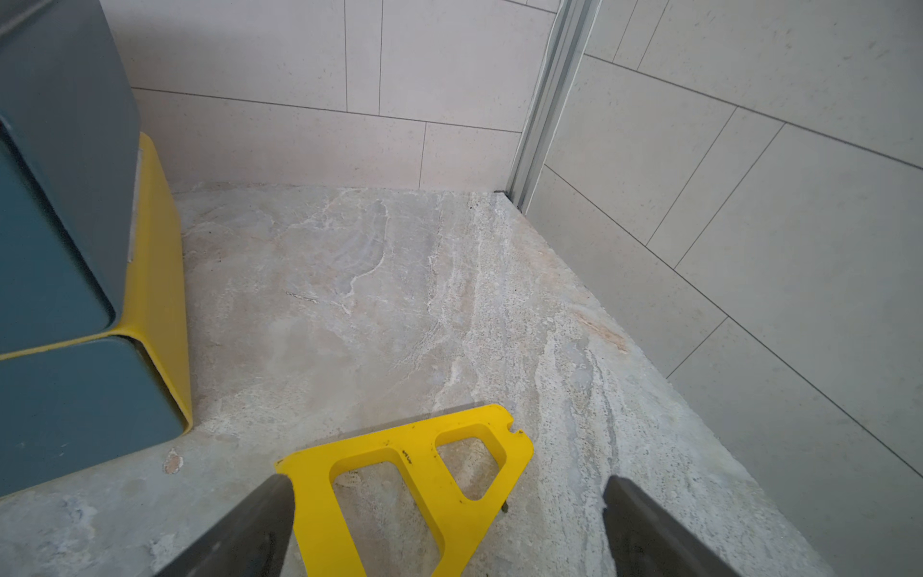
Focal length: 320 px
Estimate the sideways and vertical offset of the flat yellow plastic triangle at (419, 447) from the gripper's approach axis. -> 1.7 centimeters left / 5.6 centimeters down
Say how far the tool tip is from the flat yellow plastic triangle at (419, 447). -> about 8.5 centimeters
